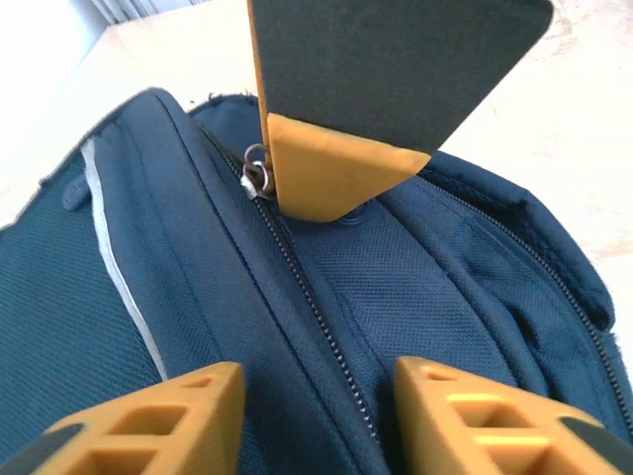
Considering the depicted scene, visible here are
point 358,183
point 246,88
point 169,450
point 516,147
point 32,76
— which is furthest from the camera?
point 32,76

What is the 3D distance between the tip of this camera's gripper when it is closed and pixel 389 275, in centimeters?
3.9

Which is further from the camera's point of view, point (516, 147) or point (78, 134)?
point (78, 134)

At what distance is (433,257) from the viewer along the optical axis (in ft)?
0.398

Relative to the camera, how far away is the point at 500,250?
0.133m

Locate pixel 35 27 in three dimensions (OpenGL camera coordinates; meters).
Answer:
(-0.425, 0.321, -0.587)

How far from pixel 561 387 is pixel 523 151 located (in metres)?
0.187

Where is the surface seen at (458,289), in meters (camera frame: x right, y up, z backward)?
(0.043, -0.016, -0.116)

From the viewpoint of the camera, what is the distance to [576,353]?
4.73 inches

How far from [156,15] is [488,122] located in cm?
51.4

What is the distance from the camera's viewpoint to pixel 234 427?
8.4cm

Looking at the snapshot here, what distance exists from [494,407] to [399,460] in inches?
1.20

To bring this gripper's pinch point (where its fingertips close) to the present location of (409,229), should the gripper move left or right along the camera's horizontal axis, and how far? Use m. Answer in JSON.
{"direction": "right", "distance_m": 0.030}

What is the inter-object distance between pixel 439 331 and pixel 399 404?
0.027 metres

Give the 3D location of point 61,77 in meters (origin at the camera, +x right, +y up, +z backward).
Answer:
(-0.361, 0.229, -0.551)

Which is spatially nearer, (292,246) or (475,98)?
(475,98)

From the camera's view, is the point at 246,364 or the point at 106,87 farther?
the point at 106,87

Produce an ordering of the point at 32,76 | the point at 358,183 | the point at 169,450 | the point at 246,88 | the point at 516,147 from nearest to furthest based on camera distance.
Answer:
the point at 169,450 → the point at 358,183 → the point at 516,147 → the point at 246,88 → the point at 32,76

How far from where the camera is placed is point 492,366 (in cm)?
10.5

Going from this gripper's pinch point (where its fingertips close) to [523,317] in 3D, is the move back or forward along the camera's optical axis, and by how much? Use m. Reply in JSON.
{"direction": "forward", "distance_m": 0.028}

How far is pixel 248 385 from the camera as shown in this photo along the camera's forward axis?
0.094m

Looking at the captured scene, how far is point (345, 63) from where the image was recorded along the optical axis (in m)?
0.063

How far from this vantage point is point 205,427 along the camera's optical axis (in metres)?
0.065

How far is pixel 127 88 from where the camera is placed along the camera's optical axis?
0.475 meters

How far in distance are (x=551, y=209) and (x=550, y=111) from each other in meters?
0.083

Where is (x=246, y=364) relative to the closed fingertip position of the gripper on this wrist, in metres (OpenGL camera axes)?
(-0.018, 0.003, -0.002)

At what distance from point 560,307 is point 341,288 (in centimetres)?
7.4
